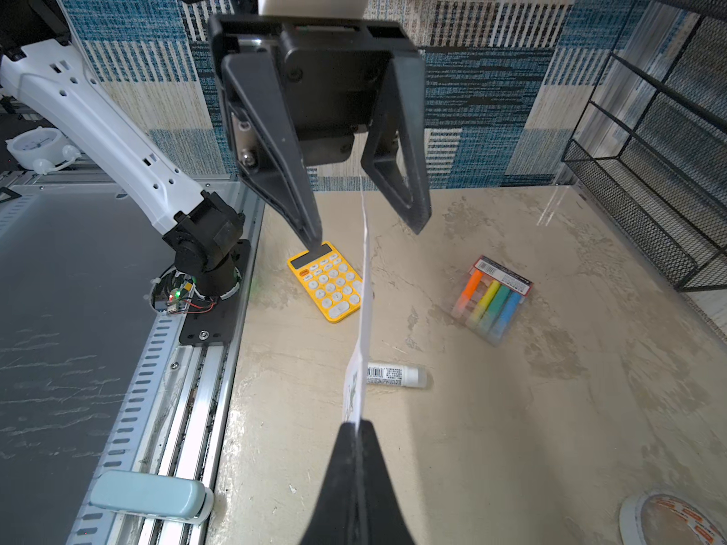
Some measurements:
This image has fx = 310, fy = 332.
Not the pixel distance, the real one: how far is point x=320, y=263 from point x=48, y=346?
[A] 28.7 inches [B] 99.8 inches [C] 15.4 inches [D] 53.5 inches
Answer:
C
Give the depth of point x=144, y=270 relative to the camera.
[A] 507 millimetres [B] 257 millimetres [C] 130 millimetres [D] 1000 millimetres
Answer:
A
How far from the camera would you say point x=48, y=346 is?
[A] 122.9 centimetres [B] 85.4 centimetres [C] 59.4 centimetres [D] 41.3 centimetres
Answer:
D
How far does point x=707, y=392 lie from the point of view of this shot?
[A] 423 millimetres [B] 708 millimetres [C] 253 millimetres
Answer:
A
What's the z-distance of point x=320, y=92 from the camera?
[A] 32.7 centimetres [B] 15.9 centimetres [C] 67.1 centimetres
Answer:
B
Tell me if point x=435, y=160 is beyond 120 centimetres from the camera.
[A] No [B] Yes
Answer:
A
